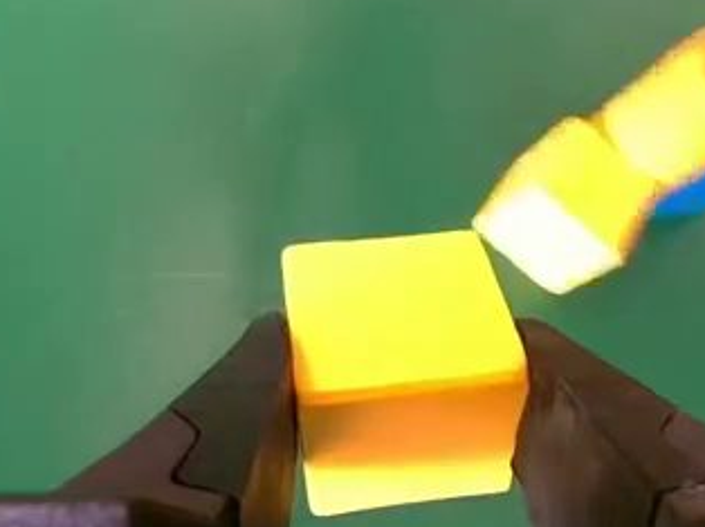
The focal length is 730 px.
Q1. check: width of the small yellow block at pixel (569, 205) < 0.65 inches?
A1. No

